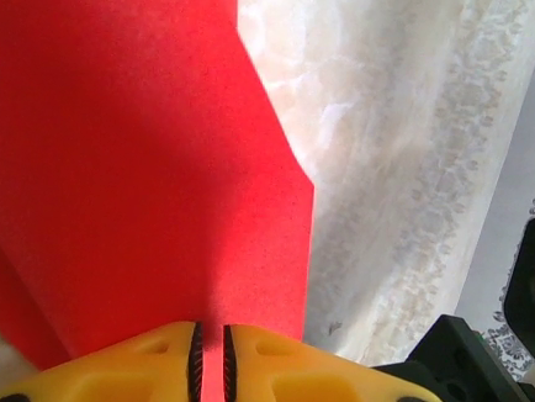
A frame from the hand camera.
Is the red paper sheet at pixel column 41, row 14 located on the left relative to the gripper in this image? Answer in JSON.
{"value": true}
